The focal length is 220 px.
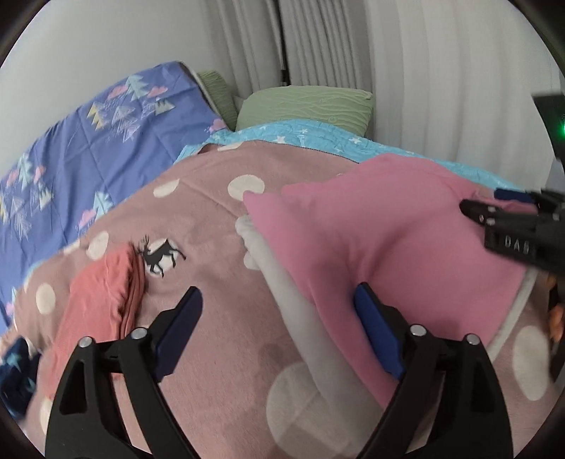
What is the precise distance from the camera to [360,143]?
49.7 centimetres

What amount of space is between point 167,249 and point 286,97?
0.676m

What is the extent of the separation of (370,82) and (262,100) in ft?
1.435

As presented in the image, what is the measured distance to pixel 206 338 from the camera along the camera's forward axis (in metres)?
0.159

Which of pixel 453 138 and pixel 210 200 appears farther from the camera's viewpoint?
pixel 453 138

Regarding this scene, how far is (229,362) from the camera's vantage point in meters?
0.136

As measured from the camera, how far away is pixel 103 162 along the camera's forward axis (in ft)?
1.851

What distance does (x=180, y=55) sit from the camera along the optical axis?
0.801 m

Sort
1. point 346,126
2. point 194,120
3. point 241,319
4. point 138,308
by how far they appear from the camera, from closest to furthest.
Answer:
point 241,319 → point 138,308 → point 346,126 → point 194,120

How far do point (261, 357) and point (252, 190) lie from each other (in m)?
0.316

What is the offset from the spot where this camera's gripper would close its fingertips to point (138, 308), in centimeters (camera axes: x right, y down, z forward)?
(-17.0, 6.2, 8.0)

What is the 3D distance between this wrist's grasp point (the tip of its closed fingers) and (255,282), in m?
0.085

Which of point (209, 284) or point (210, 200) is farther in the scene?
point (210, 200)

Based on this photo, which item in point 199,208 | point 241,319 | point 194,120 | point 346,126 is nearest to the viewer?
point 241,319

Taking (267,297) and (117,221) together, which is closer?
(267,297)

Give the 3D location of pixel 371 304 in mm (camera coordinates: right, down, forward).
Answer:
(45, 36, 94)

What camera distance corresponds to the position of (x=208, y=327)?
6.68 inches

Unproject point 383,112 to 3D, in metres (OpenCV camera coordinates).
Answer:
(0.391, -0.441, 0.658)

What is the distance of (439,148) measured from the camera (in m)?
0.565

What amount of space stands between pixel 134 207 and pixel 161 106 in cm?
53.0

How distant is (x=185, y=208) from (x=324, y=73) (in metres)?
0.734

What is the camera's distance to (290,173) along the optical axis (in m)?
0.419

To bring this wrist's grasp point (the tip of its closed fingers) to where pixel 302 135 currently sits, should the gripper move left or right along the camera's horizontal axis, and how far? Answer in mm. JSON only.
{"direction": "right", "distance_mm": 63}

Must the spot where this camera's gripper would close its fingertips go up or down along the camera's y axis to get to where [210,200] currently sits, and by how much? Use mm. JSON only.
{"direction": "up", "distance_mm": 89}

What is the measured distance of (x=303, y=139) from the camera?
0.516 m

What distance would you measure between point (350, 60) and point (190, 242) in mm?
789

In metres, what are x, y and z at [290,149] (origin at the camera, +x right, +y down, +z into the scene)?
(0.027, -0.188, 0.482)
